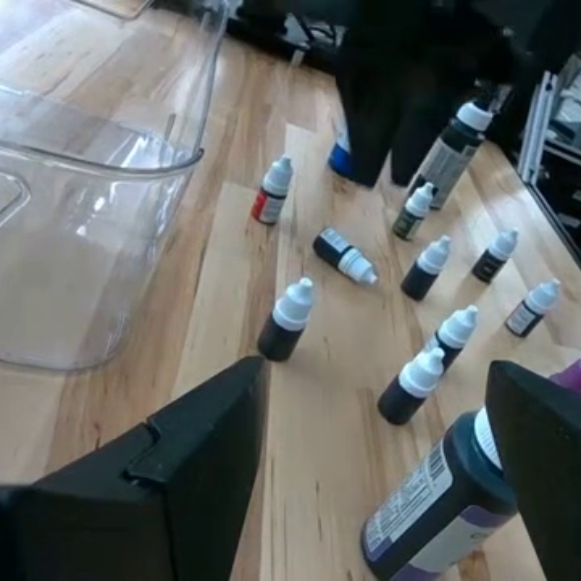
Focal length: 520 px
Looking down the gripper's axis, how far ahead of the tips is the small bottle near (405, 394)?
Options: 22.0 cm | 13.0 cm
13.0 cm
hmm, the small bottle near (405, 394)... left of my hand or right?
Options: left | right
right
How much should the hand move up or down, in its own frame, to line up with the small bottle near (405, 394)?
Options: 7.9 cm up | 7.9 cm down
7.9 cm down
